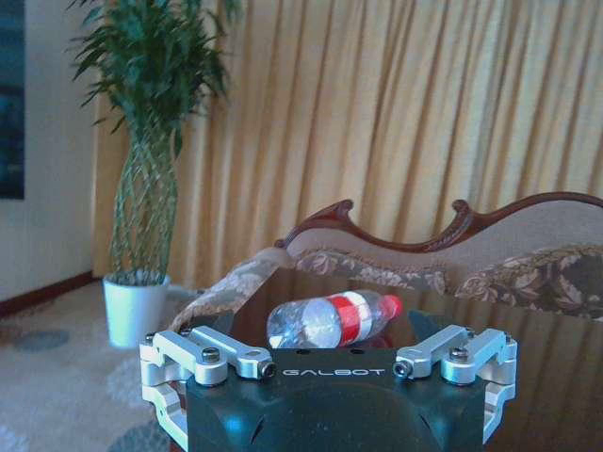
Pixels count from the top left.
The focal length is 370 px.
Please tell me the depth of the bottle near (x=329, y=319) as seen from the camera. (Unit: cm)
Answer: I'd estimate 41.4 centimeters.
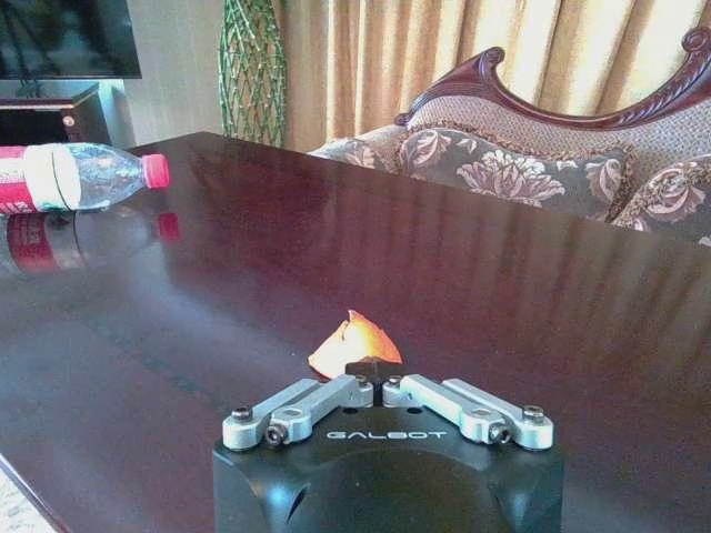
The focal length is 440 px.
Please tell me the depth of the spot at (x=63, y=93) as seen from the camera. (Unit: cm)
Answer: I'd estimate 215.2 centimeters.
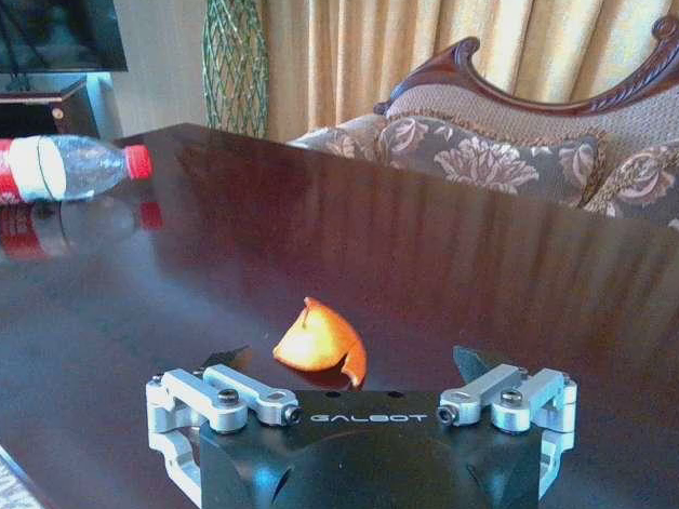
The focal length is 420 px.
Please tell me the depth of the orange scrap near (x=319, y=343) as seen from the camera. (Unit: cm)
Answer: I'd estimate 23.3 centimeters.
